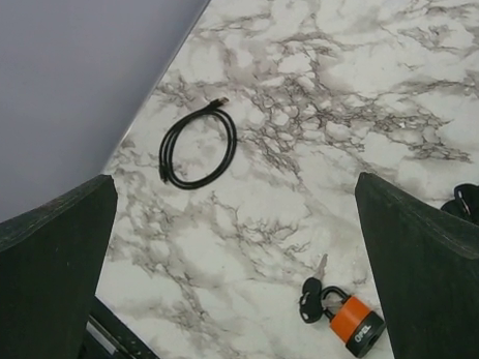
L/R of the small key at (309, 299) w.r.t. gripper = right
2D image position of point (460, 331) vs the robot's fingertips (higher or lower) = lower
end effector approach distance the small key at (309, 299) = 2.5 in
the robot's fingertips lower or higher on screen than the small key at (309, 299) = higher
